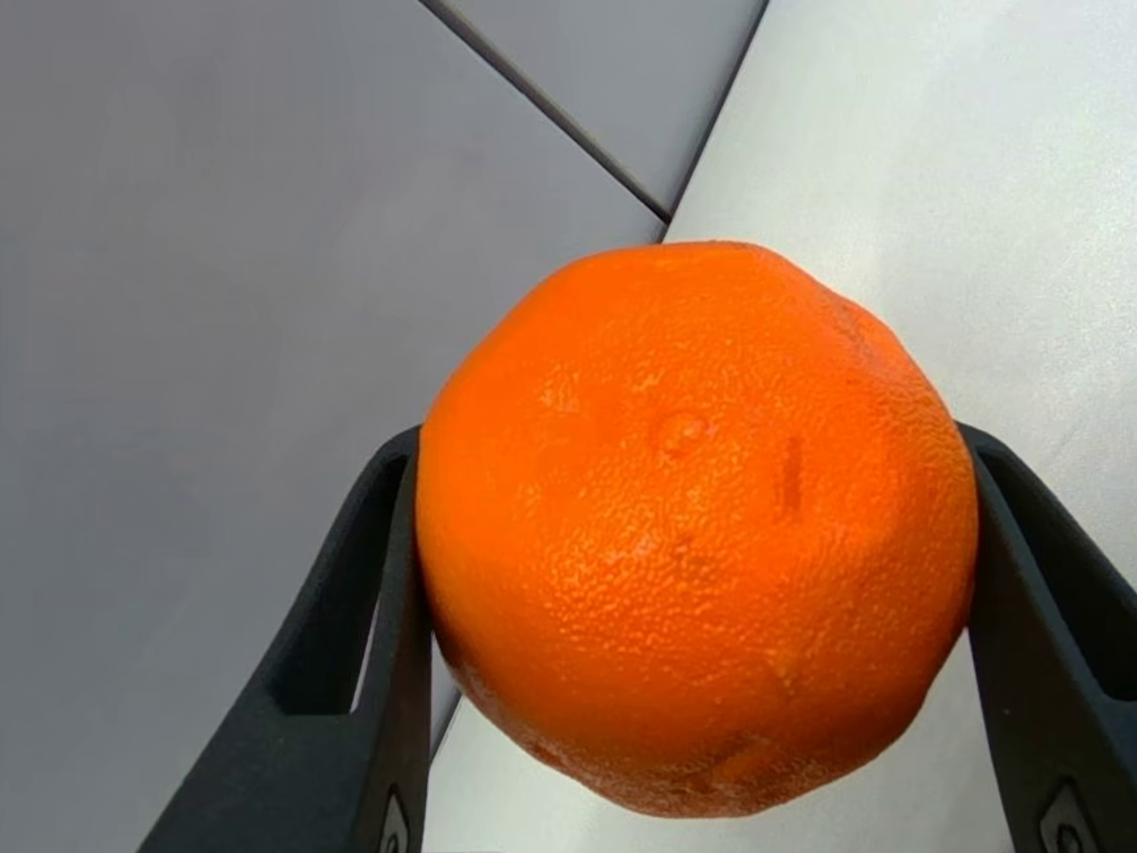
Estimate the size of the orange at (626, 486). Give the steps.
True size ≈ 6.1 cm
Endpoints: (454, 375), (930, 682)
Size in pixels = √((930 − 454)² + (682 − 375)²) = 566 px
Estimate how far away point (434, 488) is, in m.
0.091
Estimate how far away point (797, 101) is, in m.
0.248
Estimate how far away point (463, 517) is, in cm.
8.6
